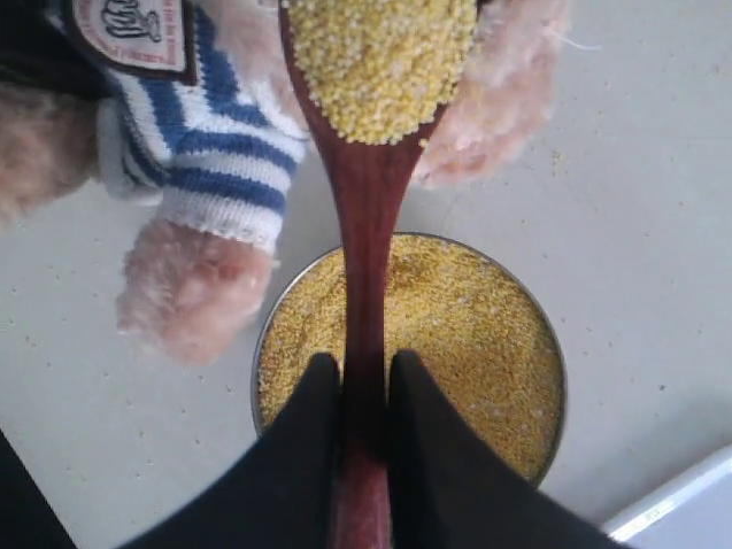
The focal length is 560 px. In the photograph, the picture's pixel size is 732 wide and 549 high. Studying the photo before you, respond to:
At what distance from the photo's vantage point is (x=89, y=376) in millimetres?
351

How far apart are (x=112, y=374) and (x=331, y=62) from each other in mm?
307

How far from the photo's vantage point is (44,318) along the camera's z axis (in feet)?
1.155

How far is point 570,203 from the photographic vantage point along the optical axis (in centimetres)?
34.1

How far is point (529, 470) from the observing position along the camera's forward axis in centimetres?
27.5

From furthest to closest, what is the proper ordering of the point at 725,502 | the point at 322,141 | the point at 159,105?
the point at 725,502 → the point at 159,105 → the point at 322,141

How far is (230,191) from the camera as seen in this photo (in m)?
0.204

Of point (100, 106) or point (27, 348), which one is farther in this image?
point (27, 348)

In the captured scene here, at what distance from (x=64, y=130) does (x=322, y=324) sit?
0.488ft

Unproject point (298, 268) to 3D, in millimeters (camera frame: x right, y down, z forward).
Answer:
(-41, -4, 344)

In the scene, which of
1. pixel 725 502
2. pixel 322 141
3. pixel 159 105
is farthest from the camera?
pixel 725 502

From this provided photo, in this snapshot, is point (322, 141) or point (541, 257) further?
point (541, 257)

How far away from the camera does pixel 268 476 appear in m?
0.075

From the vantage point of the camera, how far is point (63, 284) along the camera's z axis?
1.154 feet

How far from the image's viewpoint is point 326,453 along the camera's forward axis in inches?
3.42

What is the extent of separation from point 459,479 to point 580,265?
0.956 feet

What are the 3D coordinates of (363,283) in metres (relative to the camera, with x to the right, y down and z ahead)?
(0.000, 0.002, 0.106)

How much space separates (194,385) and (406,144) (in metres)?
0.283

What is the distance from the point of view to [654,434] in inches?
13.35

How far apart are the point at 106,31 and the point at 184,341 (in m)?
0.100

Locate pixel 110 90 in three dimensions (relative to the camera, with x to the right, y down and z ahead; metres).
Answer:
(-0.084, -0.061, 0.186)

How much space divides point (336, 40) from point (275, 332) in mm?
211

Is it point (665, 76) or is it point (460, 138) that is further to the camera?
point (665, 76)
